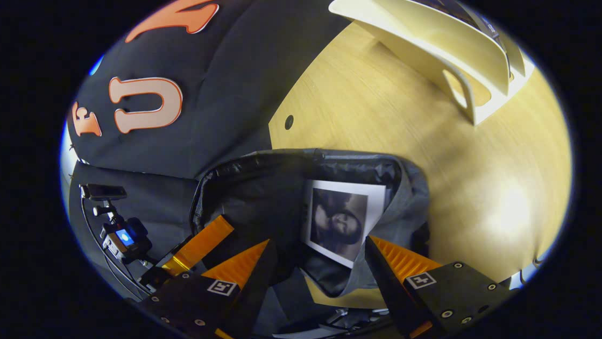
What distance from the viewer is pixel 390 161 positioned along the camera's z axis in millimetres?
225

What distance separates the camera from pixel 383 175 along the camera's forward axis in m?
0.238

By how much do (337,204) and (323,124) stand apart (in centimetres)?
23.3

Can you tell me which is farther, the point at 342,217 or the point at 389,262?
the point at 342,217

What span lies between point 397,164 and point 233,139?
27.59 inches

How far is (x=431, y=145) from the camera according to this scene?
0.634ft

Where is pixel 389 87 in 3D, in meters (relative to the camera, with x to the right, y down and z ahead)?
(0.160, -0.172, 0.254)

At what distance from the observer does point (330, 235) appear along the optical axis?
304mm

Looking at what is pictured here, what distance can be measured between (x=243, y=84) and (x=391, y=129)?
47.6cm

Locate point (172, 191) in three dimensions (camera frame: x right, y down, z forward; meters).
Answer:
(-0.646, 0.118, 0.680)

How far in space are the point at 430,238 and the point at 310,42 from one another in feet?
2.042

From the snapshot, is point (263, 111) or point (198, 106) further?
point (263, 111)

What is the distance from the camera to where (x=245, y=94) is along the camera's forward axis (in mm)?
531

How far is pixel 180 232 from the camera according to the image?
72.1 centimetres

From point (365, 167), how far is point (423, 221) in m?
0.134

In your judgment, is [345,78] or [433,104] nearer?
[433,104]

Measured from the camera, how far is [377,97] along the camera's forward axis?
0.278m

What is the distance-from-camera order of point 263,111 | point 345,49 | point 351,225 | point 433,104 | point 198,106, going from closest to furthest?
point 433,104 < point 351,225 < point 345,49 < point 198,106 < point 263,111

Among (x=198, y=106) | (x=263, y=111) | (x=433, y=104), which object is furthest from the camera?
(x=263, y=111)

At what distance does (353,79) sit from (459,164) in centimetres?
30.0

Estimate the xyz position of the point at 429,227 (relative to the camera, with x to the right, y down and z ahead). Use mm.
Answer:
(182, 94, 183)

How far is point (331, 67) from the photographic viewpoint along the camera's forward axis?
1.317ft

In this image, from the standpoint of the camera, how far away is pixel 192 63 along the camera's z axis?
321 mm
